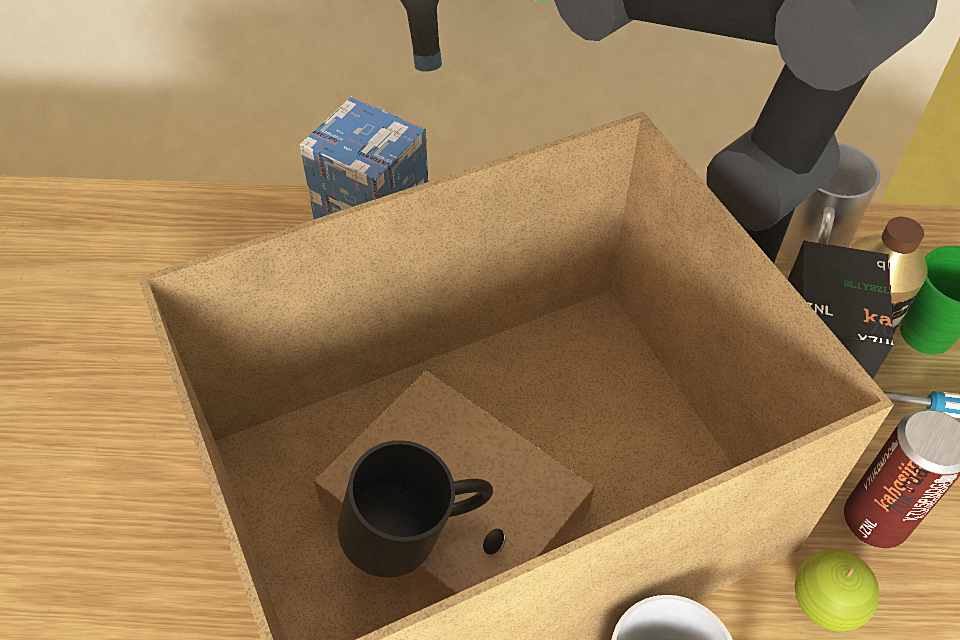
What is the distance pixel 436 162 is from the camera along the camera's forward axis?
4.626 ft

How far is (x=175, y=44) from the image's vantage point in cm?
126.0

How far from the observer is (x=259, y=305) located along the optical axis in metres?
0.729

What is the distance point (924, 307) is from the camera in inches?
33.73

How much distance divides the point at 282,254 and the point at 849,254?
0.426m

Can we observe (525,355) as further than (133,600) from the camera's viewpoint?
Yes

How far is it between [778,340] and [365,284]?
314mm

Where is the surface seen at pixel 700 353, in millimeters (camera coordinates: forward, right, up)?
(808, 183, -28)

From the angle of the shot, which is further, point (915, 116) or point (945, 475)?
point (915, 116)

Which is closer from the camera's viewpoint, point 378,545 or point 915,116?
point 378,545

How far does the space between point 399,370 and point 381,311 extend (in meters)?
0.094

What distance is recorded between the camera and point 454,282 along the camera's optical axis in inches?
32.13

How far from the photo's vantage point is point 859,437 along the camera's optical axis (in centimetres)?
62.4

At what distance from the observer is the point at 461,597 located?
20.82 inches

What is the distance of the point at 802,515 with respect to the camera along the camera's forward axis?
2.314ft

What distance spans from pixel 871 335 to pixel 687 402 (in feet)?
0.656

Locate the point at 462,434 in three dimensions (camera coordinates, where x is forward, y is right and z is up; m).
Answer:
(0.794, -0.014, -0.093)
